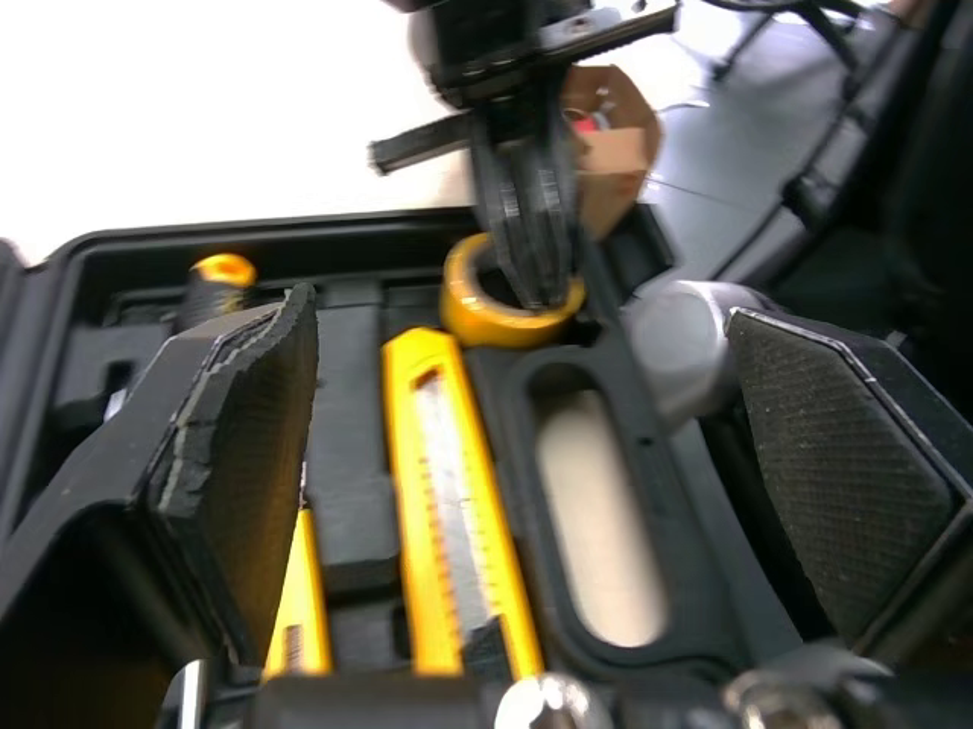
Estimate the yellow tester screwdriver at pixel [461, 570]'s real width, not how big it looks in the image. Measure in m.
roughly 0.034 metres
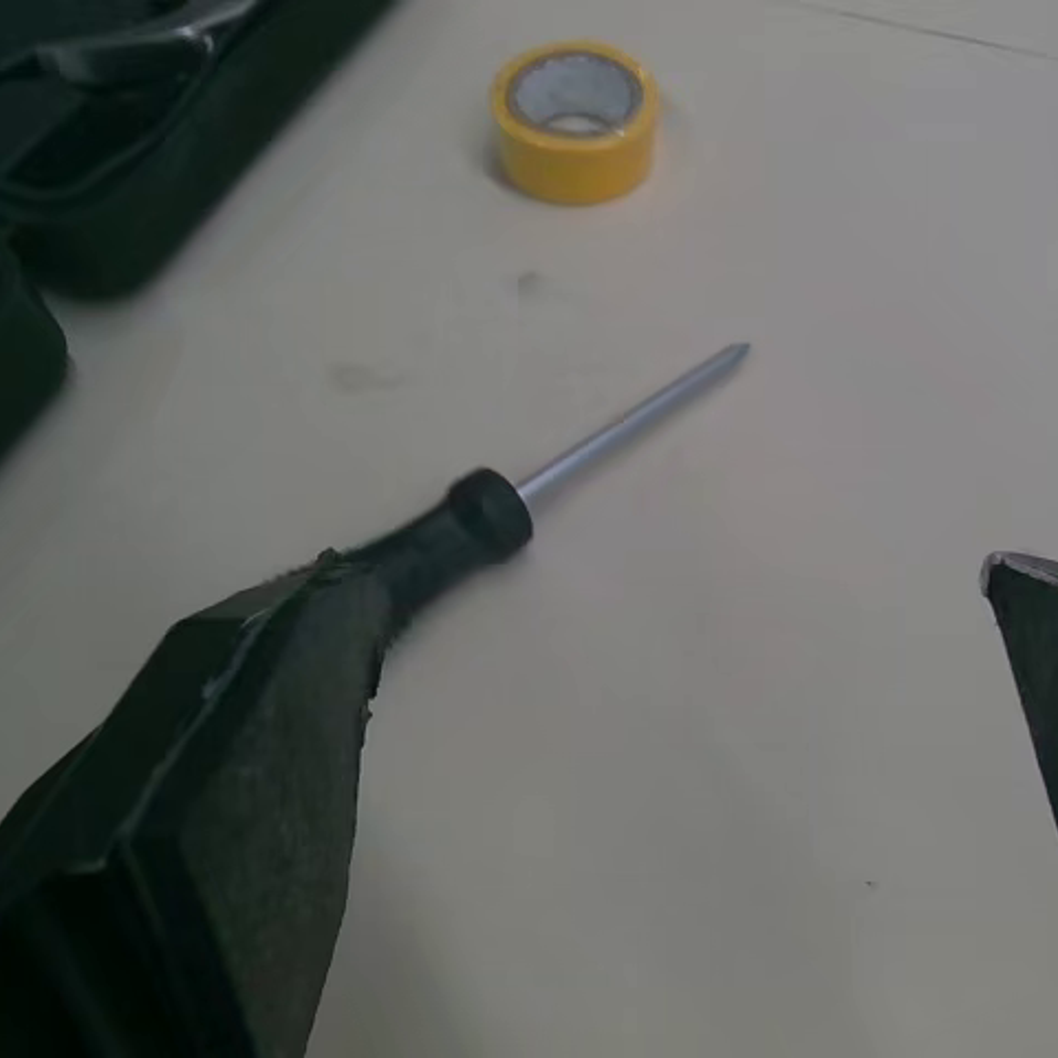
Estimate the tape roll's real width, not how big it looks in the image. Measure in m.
roughly 0.046 metres
